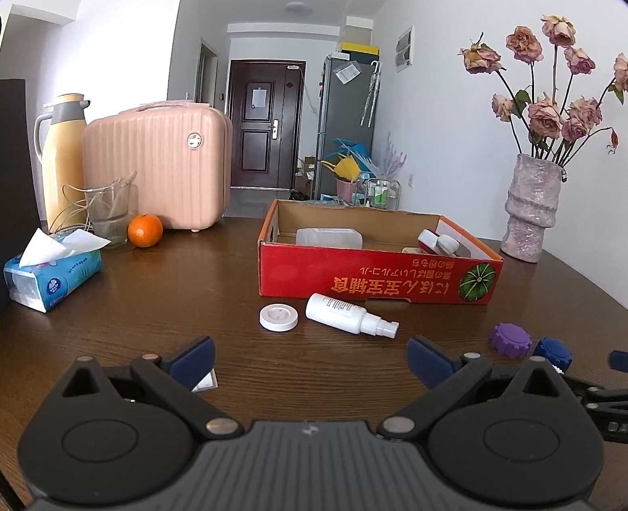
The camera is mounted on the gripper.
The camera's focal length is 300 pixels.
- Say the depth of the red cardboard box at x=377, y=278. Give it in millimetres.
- 354 millimetres.
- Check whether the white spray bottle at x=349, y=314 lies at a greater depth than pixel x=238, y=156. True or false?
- False.
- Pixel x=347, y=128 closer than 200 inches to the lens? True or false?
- True.
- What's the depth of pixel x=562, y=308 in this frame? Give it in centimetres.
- 38.2 centimetres.
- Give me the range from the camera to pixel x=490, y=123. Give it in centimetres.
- 101.2 centimetres.
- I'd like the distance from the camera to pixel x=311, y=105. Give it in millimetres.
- 4310 millimetres.
